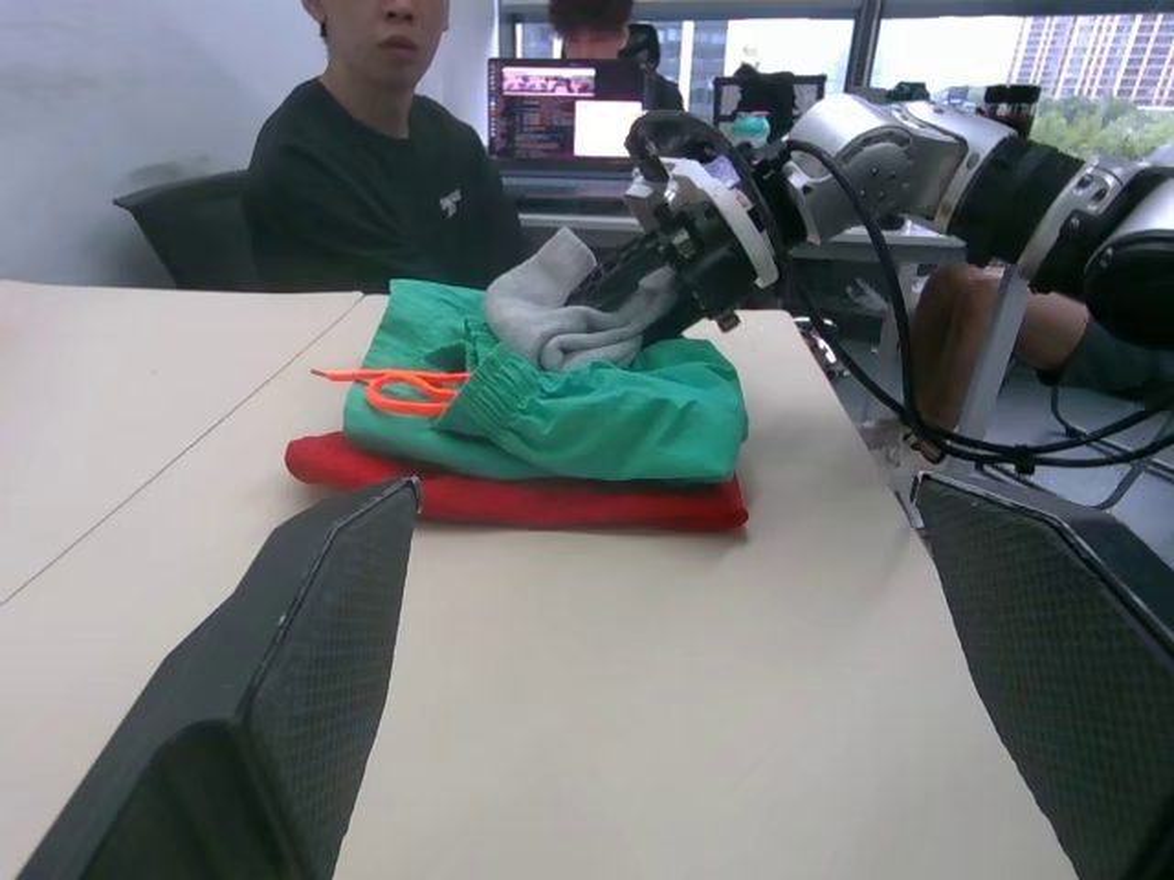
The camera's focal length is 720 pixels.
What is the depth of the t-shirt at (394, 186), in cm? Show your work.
Real size ≈ 33.5 cm
Edge pixels: (246, 186), (501, 186)
Size in the image = 501 - 246 = 255 px
Distance = focal length · real size / size in the image = 720 · 33.5 / 255 = 94.6 cm
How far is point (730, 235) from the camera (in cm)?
36.1
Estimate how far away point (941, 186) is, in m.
0.365
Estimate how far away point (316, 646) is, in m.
0.067
